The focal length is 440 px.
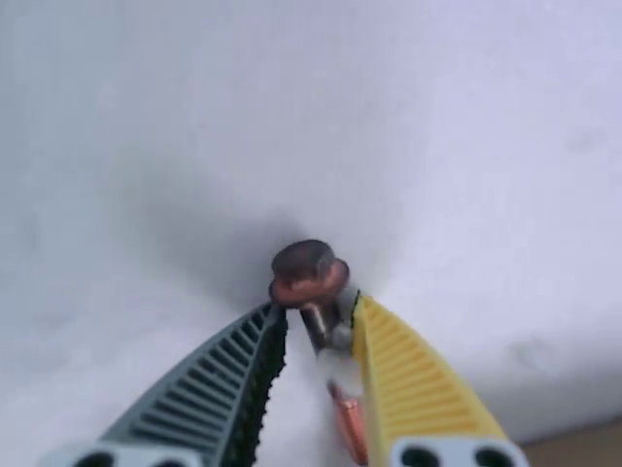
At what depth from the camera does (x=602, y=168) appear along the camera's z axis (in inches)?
5.43

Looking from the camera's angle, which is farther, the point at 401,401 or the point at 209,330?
the point at 209,330

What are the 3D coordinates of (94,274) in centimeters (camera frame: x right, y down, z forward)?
(-6.1, 1.1, 12.4)

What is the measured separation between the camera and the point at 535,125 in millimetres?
131

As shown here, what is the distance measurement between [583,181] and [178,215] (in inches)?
4.89

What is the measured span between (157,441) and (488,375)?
11.7 centimetres

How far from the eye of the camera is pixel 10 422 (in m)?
0.132

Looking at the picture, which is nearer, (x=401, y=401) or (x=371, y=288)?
(x=401, y=401)

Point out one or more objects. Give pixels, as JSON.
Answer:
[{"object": "copper bolt", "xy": [308, 269]}]

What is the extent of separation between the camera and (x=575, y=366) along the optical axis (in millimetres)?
157

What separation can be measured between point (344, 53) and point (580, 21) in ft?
0.225

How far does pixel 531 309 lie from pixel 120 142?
0.137 meters

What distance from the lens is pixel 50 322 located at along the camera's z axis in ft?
0.414

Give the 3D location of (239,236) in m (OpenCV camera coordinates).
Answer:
(-0.021, 0.001, 0.127)

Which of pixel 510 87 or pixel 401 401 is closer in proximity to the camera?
pixel 401 401

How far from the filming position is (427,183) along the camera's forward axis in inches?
5.16

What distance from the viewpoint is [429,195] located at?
132mm

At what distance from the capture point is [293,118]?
4.73 inches
